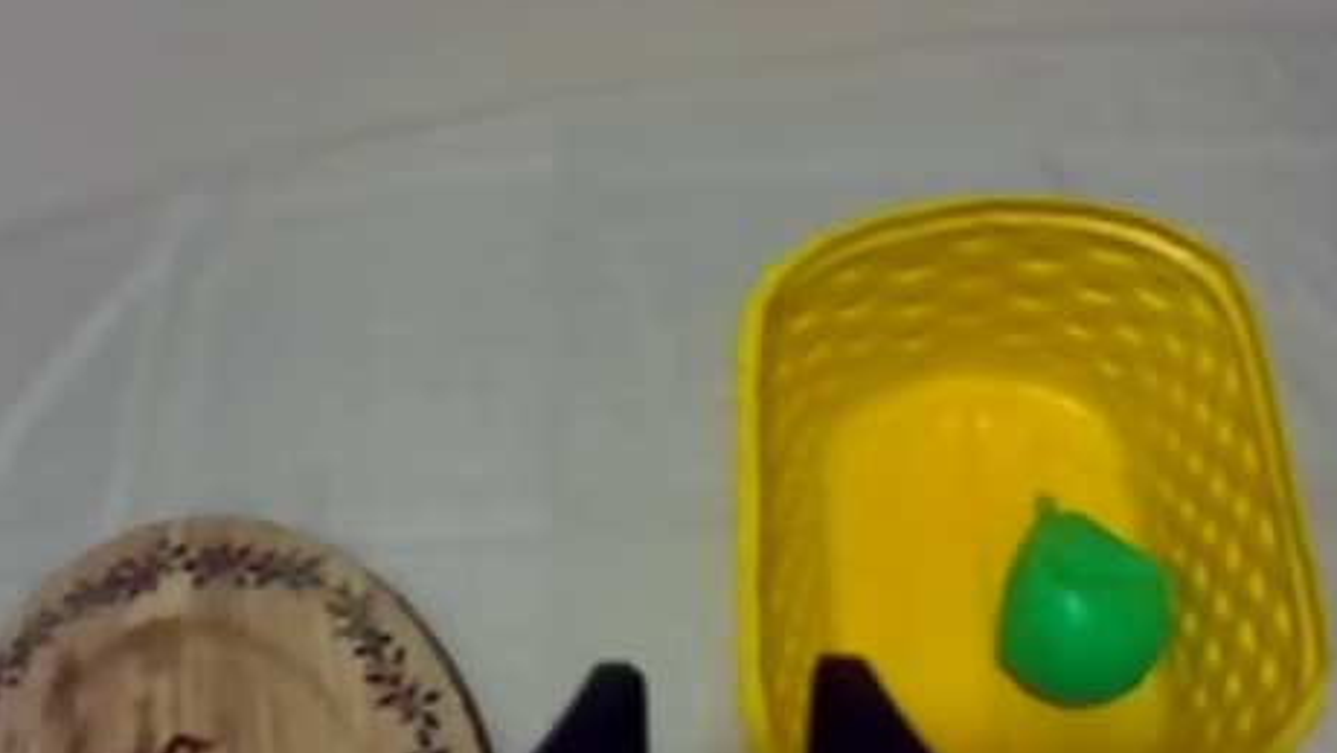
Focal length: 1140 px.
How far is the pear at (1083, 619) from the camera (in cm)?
41.9
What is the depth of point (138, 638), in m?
0.456
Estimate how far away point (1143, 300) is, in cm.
41.2
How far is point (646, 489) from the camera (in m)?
0.473
